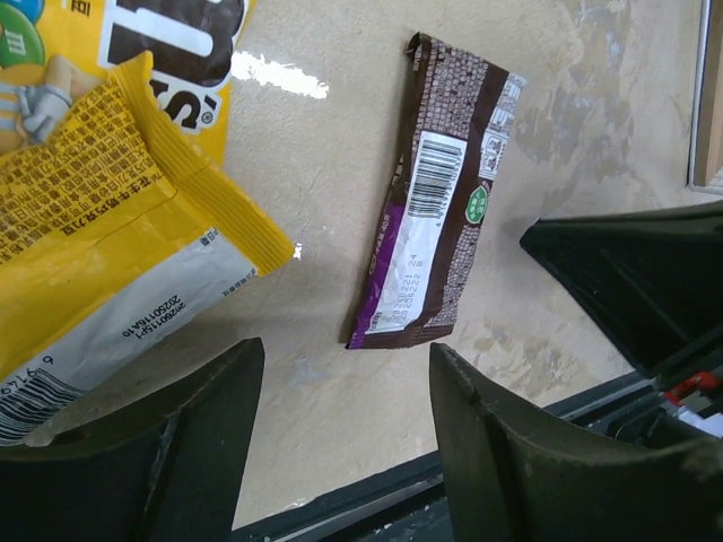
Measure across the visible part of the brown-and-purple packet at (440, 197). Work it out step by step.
Physical span ≈ 12.3 cm
Endpoints: (411, 345), (469, 53)
Span in pixels = √((469 - 411)² + (345 - 53)²) = 298 px
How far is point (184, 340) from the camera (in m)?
0.144
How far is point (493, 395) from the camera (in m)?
0.094
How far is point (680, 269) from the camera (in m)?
0.167
